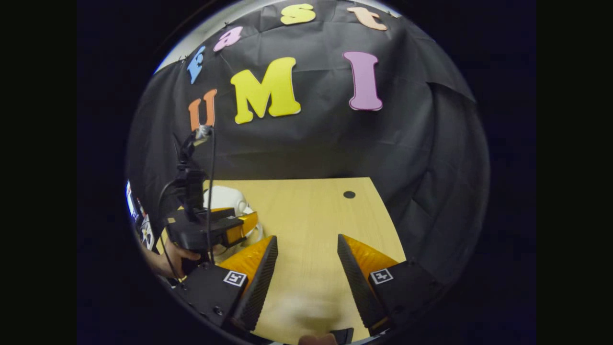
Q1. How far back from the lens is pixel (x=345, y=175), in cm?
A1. 82.8 cm

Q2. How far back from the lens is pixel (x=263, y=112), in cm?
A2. 67.4 cm

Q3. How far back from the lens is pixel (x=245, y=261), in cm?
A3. 10.5 cm

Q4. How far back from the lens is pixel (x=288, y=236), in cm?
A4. 54.0 cm

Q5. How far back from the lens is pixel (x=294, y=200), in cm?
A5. 72.2 cm

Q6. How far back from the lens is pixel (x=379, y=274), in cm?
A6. 7.6 cm

